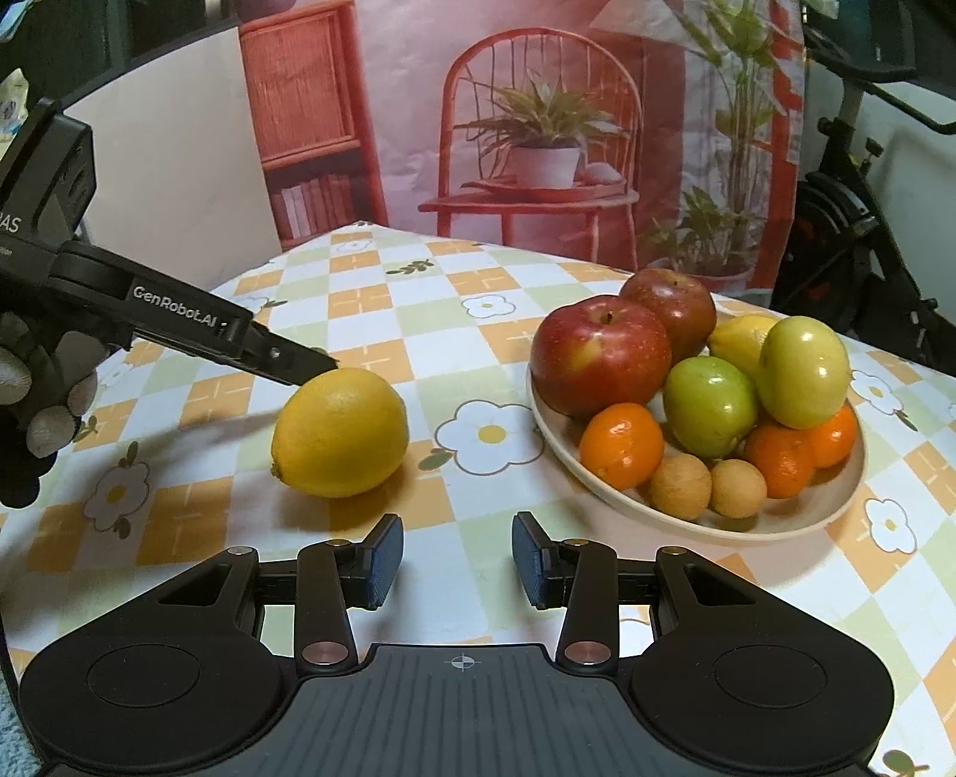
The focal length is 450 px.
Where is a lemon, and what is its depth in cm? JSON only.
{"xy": [339, 431], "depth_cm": 17.3}
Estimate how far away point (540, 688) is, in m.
0.051
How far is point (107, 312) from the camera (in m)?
0.114
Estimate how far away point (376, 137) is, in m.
0.662
